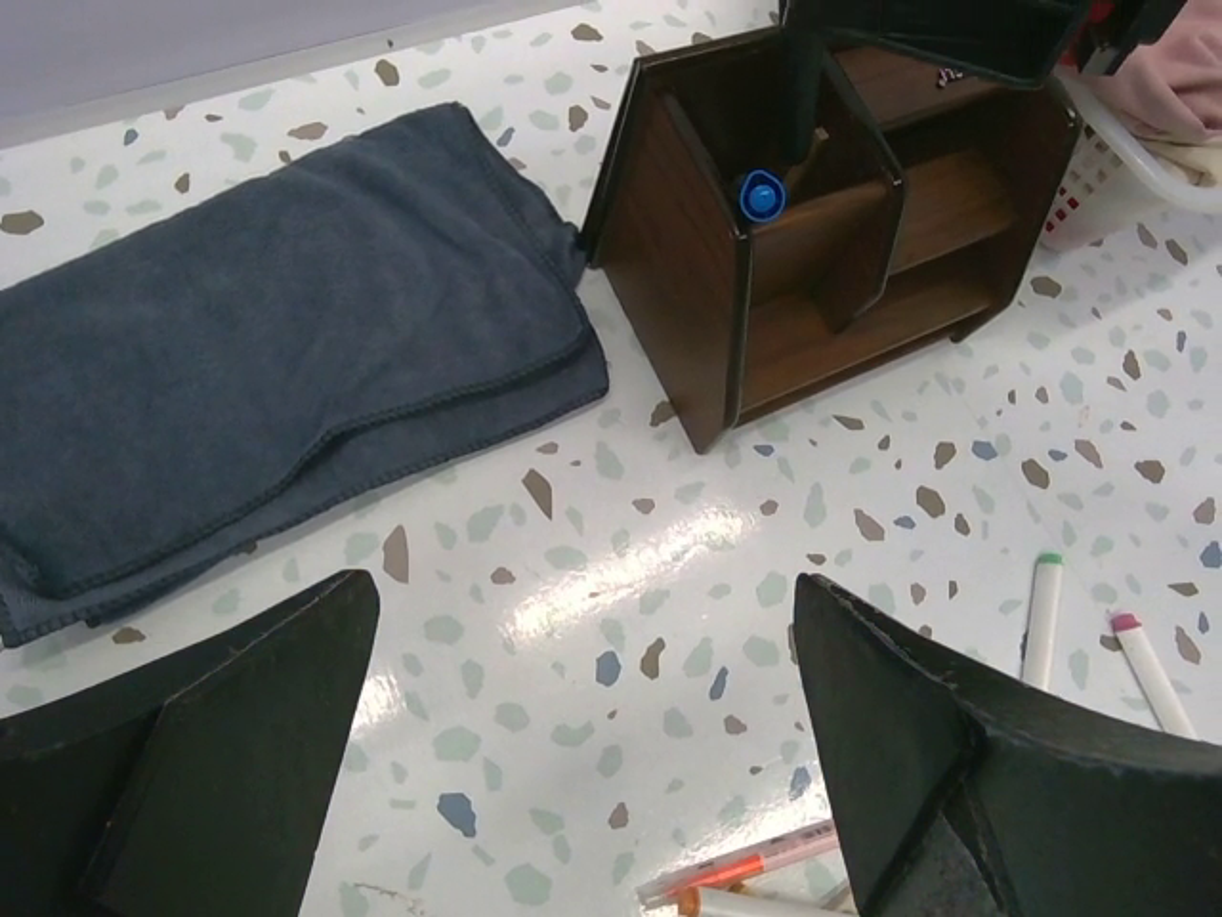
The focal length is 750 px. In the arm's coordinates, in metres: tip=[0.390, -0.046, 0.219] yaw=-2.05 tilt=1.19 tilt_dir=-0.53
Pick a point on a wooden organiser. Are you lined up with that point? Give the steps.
Wooden organiser: pixel (694, 281)
Where the gripper would land if lowered straight down: (539, 672)
Error right in the picture ≈ 0.057 m
Error up in the picture ≈ 0.156 m
Picture right, in the arm's axes = (cos(yaw), sin(yaw)) = (cos(-2.05), sin(-2.05)) = (-0.461, -0.887)
Picture up, in the arm's axes = (-sin(yaw), cos(yaw)) = (0.887, -0.461)
Move = error right · picture right + error up · picture up = 0.057 · (-0.461, -0.887) + 0.156 · (0.887, -0.461) = (0.112, -0.122) m
Goal = tip + move = (0.390, -0.046) + (0.112, -0.122) = (0.502, -0.168) m
Length of the move = √(0.112² + (-0.122)²) = 0.166 m
Lined up (within 0.02 m)? 0.166 ≥ 0.02, so no
